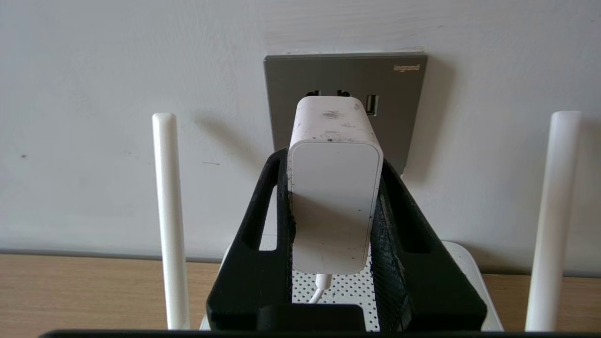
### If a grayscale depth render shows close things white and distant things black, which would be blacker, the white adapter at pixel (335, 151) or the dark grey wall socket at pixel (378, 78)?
the dark grey wall socket

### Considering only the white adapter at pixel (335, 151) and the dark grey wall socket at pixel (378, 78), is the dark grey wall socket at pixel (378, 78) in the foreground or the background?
the background

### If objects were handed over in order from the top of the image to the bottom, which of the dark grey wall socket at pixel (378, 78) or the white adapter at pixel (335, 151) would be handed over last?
the white adapter

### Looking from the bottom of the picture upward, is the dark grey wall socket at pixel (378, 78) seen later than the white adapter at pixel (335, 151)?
yes

